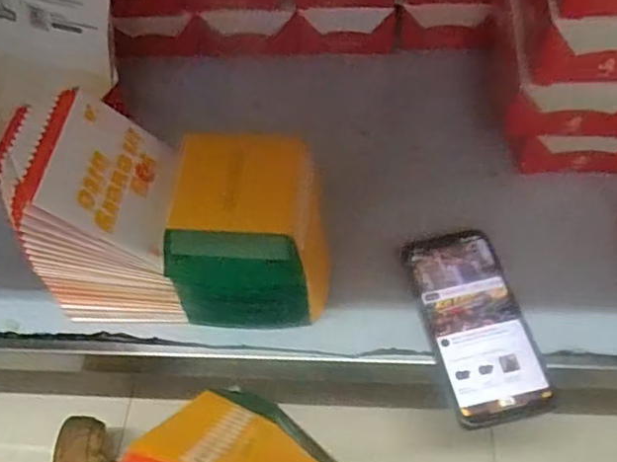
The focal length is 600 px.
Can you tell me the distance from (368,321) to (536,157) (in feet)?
0.734

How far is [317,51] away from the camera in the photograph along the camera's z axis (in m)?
0.714

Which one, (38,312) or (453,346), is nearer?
(453,346)

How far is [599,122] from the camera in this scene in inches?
20.34

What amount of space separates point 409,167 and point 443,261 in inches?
4.75

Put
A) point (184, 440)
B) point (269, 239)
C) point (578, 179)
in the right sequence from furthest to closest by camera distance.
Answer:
point (578, 179)
point (269, 239)
point (184, 440)

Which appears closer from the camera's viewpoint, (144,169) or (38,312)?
(144,169)

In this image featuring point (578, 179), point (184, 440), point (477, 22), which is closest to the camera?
point (184, 440)

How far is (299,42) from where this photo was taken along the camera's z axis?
0.708 m

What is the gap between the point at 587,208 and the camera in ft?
1.848

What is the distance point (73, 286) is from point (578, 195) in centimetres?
46.5

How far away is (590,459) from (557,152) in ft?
0.994

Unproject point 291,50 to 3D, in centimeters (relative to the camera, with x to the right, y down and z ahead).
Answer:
(-2.0, -21.3, 71.6)

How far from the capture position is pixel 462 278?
520 millimetres

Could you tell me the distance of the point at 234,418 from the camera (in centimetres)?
32.4

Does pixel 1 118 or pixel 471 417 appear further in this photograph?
pixel 1 118

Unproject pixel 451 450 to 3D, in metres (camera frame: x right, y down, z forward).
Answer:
(0.150, 0.232, 0.622)

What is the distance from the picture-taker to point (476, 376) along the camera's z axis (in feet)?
1.549

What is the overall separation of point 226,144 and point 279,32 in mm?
303

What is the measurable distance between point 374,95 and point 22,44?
414 mm

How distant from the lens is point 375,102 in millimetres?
775

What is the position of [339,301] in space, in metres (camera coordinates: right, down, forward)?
(0.029, 0.066, 0.554)

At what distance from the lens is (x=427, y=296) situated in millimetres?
512
